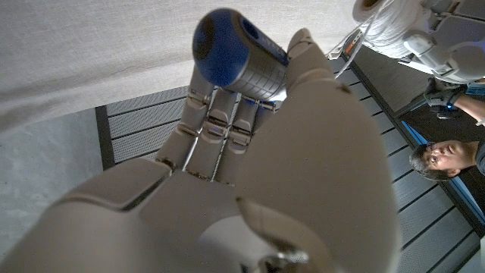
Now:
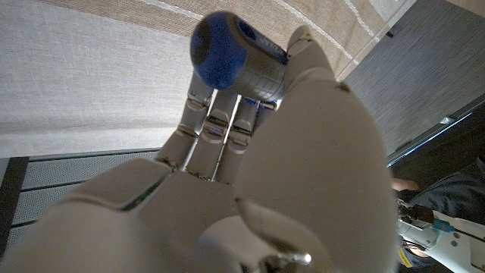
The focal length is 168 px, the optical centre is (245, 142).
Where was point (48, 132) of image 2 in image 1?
[102, 81]
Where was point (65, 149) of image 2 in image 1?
[121, 95]
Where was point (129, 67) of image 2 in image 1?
out of view
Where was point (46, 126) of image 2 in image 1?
[98, 75]
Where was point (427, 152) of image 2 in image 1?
out of view
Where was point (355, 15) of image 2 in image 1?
out of view
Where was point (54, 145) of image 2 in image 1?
[111, 93]
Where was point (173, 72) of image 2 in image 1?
out of view
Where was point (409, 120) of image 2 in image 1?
out of view
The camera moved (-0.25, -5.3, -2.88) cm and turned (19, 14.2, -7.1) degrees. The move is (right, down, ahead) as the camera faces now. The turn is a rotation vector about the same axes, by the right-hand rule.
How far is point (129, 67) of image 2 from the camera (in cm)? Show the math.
In image 1: out of view, so can't triangulate
Depth by eye ≈ 46.1 cm
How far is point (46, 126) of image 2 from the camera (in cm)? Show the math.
In image 1: (98, 75)
Lens distortion: small, but non-square pixels can throw off triangulation
Depth by eye ≈ 48.7 cm
